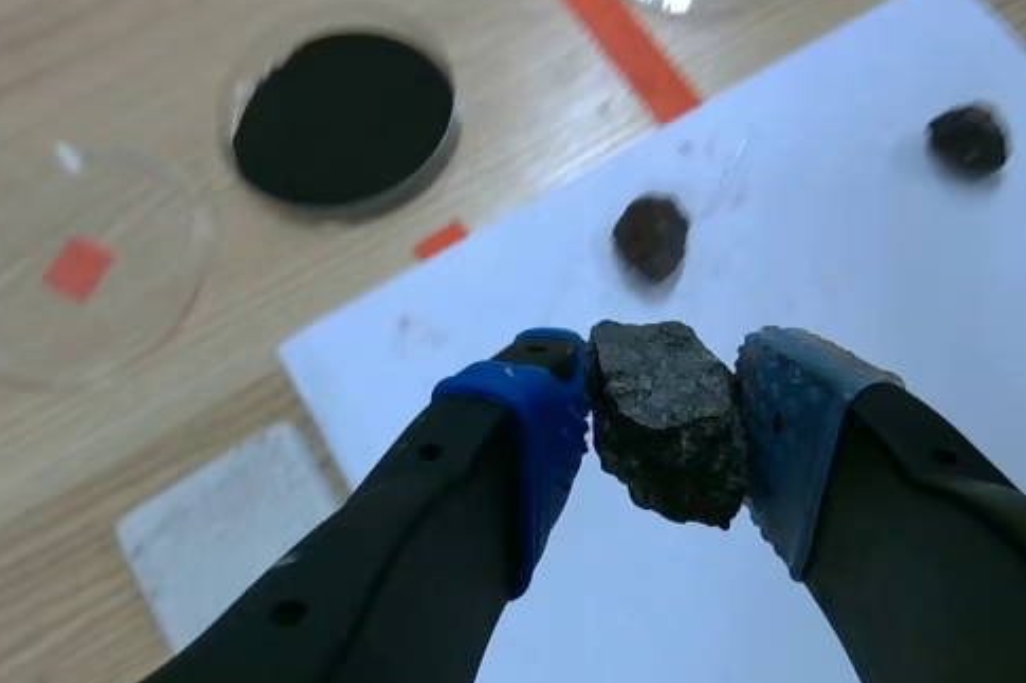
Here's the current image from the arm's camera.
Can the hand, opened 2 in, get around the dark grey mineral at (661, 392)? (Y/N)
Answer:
Y
